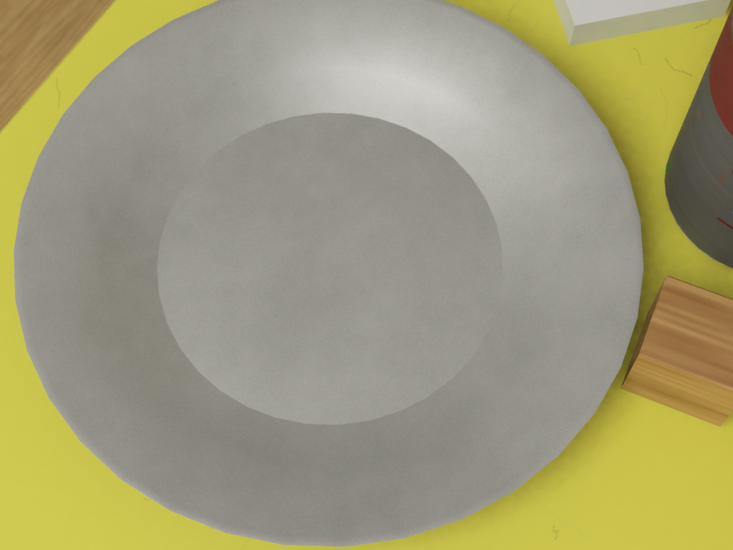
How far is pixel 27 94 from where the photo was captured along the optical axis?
153.4cm

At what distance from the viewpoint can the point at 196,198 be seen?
19.36 inches

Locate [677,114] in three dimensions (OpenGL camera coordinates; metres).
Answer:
(0.124, 0.064, -0.513)

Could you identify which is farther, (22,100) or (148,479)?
(22,100)

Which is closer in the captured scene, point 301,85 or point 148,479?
point 148,479

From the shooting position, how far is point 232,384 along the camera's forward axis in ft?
1.51

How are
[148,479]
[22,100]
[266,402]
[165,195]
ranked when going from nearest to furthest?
1. [148,479]
2. [266,402]
3. [165,195]
4. [22,100]

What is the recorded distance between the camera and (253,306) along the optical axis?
473 mm

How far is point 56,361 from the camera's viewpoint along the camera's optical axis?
0.44m

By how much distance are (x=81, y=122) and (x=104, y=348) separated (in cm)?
9.0

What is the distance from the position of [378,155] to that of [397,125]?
16mm

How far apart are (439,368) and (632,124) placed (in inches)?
5.20

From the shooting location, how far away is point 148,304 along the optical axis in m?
0.47

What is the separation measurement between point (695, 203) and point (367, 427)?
144 mm

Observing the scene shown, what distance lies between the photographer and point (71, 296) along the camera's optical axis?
46.0 centimetres

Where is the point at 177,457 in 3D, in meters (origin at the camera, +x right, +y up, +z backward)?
(-0.064, -0.062, -0.434)

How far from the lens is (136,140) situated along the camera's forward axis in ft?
1.61
